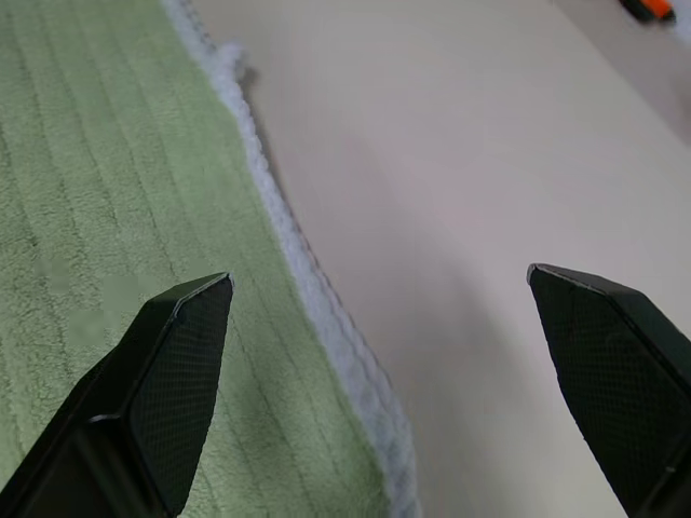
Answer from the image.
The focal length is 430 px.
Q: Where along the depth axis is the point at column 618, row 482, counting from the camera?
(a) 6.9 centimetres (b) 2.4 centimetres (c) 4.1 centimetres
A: (a) 6.9 centimetres
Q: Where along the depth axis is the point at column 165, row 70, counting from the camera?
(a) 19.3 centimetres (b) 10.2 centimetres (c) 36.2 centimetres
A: (a) 19.3 centimetres
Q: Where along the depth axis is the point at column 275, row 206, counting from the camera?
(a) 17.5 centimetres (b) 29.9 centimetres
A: (a) 17.5 centimetres
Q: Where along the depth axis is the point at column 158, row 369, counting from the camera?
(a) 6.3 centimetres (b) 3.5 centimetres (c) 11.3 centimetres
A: (a) 6.3 centimetres
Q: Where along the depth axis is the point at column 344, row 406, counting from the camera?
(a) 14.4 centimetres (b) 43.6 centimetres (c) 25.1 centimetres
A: (a) 14.4 centimetres
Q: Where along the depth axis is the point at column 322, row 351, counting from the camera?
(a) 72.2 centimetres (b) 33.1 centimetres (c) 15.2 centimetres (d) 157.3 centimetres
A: (c) 15.2 centimetres
